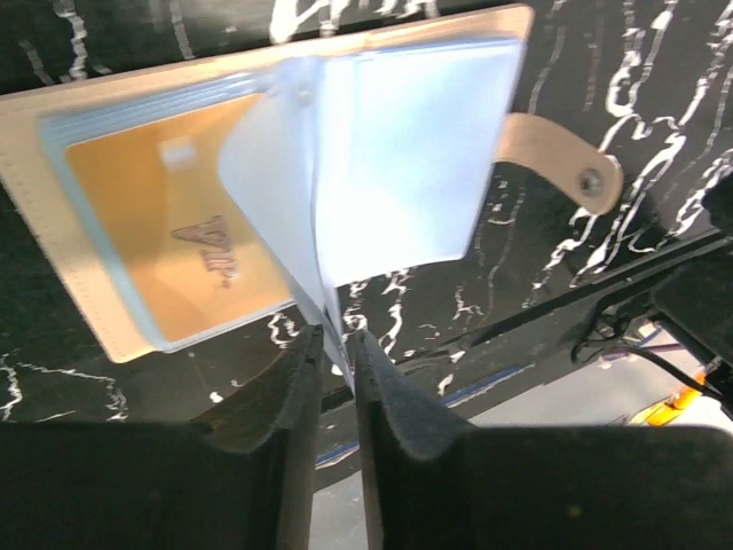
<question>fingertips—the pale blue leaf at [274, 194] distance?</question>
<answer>4.7 cm</answer>
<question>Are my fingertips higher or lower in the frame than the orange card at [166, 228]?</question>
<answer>lower</answer>
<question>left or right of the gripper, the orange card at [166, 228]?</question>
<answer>left</answer>
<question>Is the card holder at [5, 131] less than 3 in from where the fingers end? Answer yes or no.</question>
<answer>no</answer>
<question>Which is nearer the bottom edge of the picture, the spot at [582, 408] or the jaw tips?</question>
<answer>the spot at [582, 408]</answer>
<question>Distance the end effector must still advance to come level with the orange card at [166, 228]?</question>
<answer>2.7 cm</answer>
